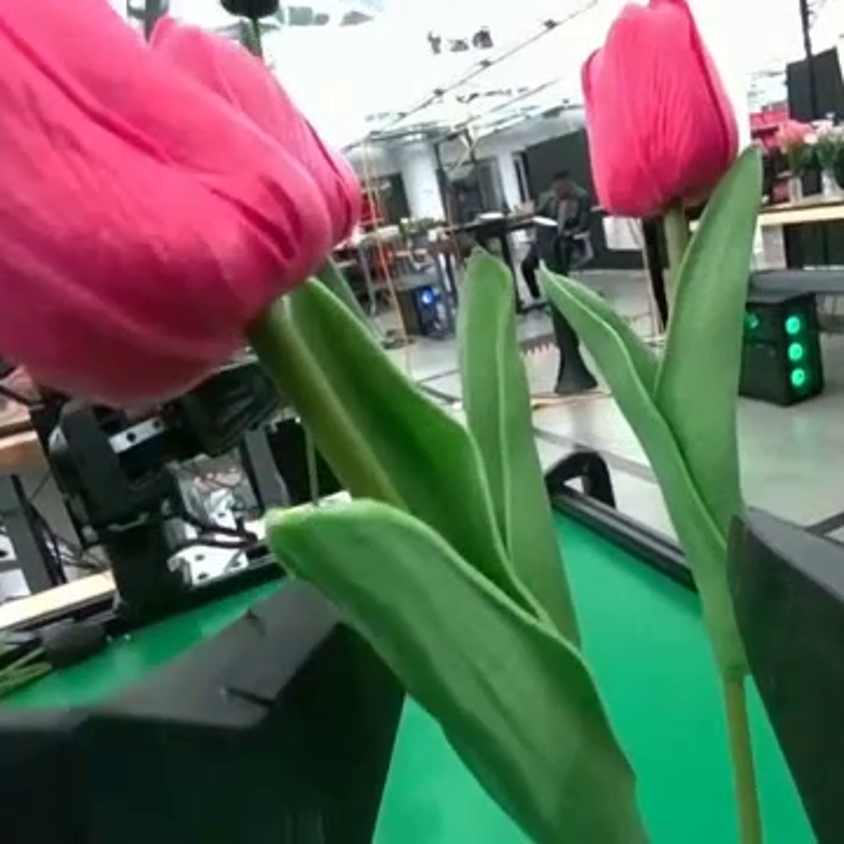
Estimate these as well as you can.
the red tulip near x=659, y=118 side-to-side offset (cm):
right by 2
the red tulip near x=659, y=118 camera distance (cm):
16
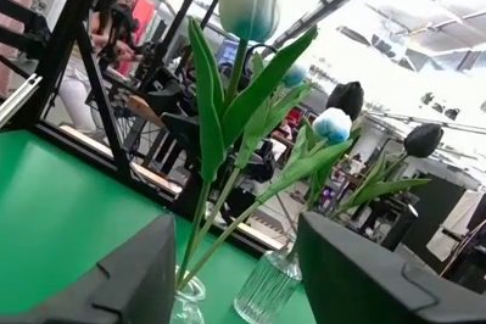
the near-black tulip near x=346, y=98 side-to-side offset (cm):
right by 16
the near-black tulip near x=346, y=98 camera distance (cm):
45
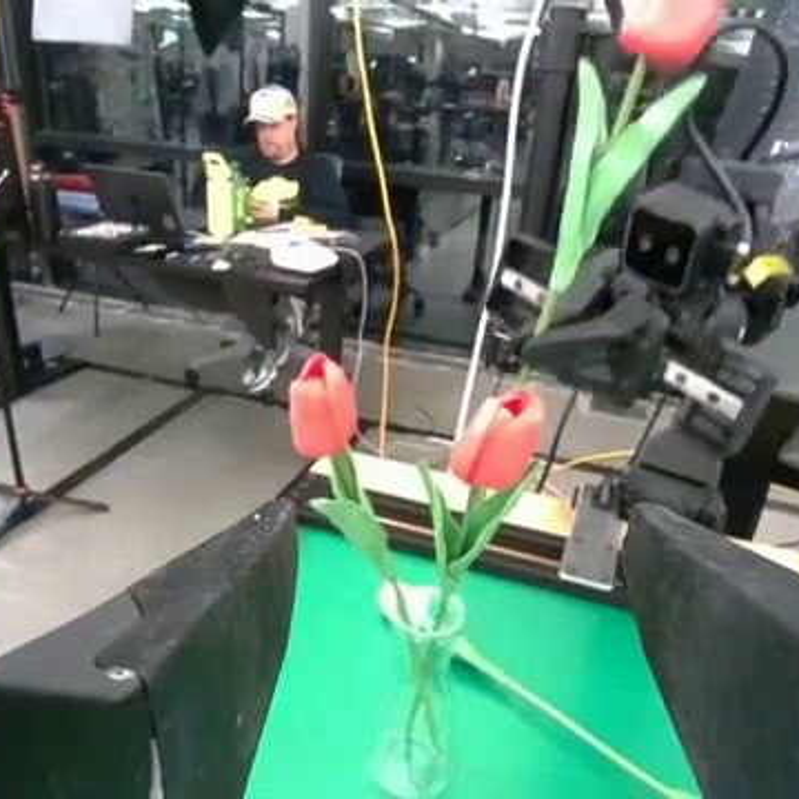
the red tulip near x=498, y=442 side-to-side offset (cm):
right by 3
the red tulip near x=498, y=442 camera distance (cm):
29
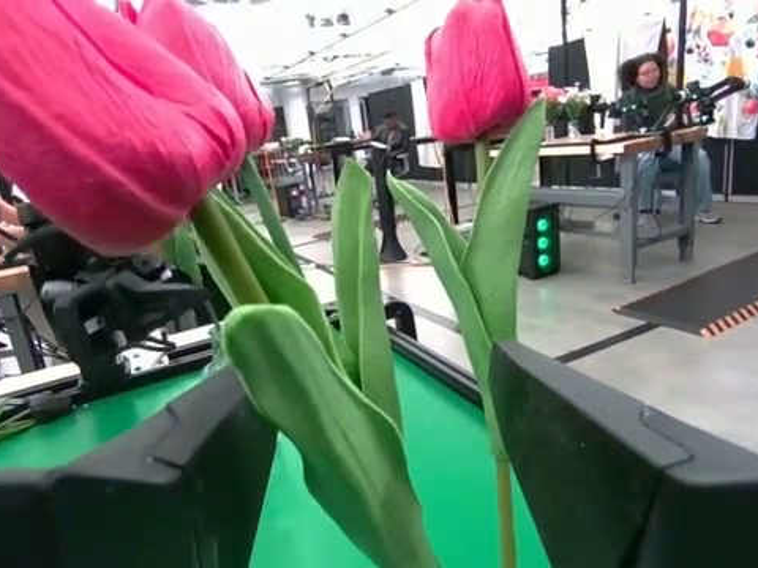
the stem near x=215, y=235 side-to-side offset (cm):
left by 3
the stem near x=215, y=235 camera distance (cm):
8
